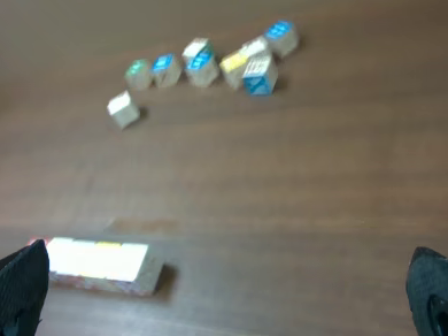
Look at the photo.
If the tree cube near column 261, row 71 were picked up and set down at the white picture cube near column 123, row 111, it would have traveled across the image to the left.
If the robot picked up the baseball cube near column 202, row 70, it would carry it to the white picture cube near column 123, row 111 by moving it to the left in the frame.
